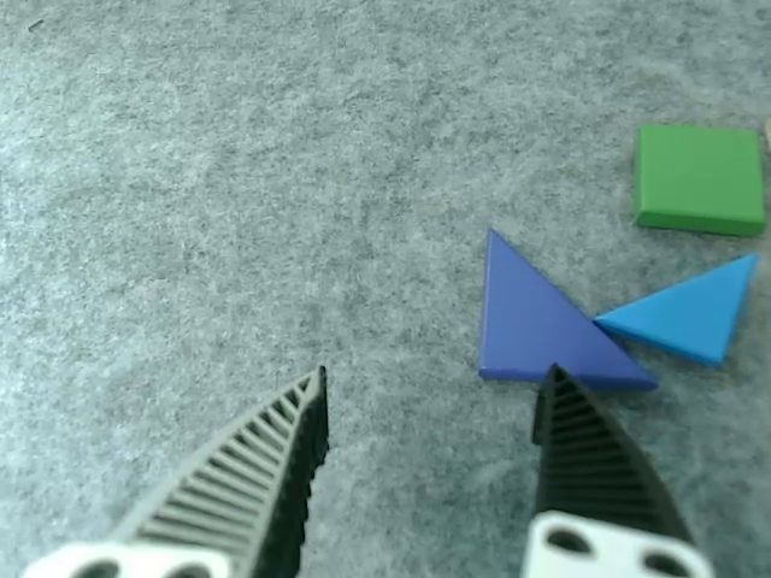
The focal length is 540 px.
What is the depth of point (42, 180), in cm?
20.8
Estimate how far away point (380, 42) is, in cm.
19.4
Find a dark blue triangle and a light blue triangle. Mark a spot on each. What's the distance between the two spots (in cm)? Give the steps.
Dark blue triangle: pixel (530, 325), depth: about 14.0 cm
Light blue triangle: pixel (687, 316), depth: about 13.4 cm
Gap across the image: about 3.7 cm
Depth gap = 14.0 - 13.4 = 0.6 cm
Straight-line distance = sqrt(gap across the image^2 + depth gap^2) = sqrt(3.7^2 + 0.6^2) = 3.7 cm
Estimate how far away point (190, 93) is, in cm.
20.7
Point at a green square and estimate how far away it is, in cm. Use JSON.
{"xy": [699, 178], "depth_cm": 14.7}
